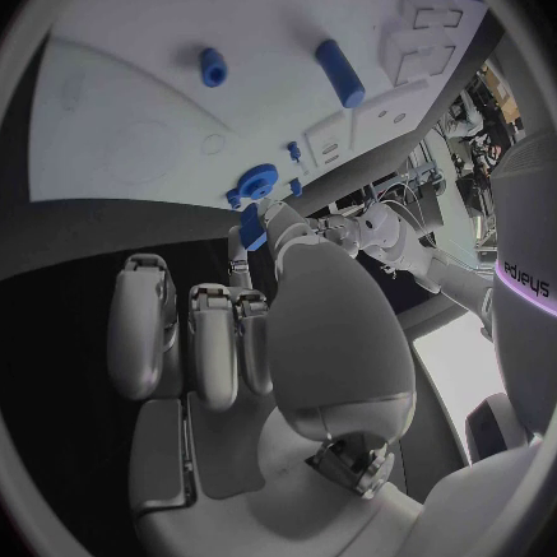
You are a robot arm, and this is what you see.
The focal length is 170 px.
[INFO] the spot at pixel (279, 140) distance from viewpoint: 17.1 cm
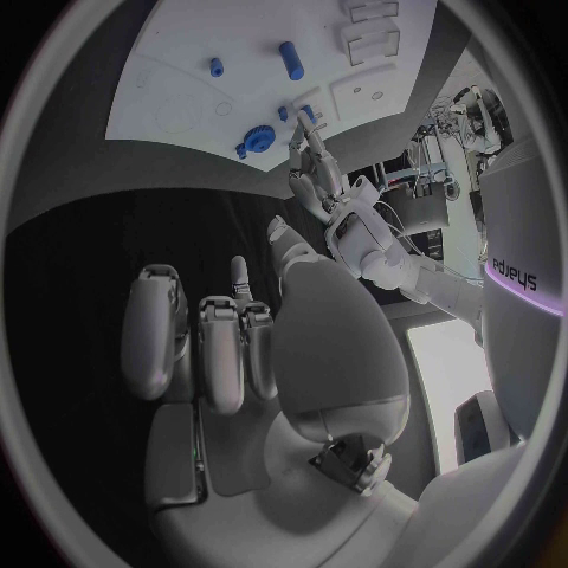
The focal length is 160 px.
[INFO] the spot at pixel (387, 135) distance from viewpoint: 33.7 cm
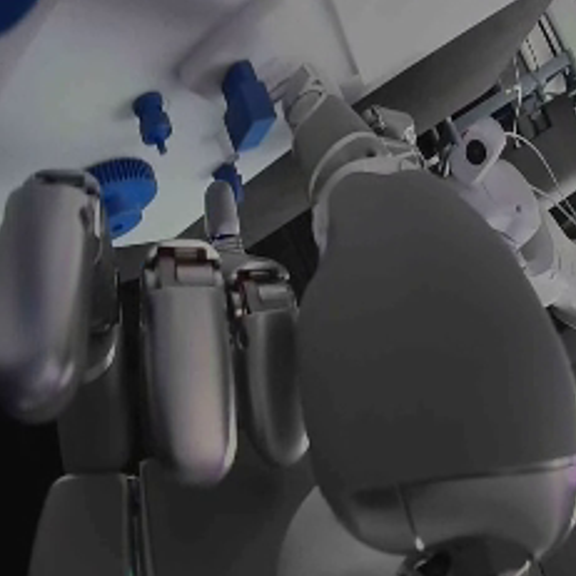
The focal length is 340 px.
[INFO] the spot at pixel (160, 180) distance from viewpoint: 21.1 cm
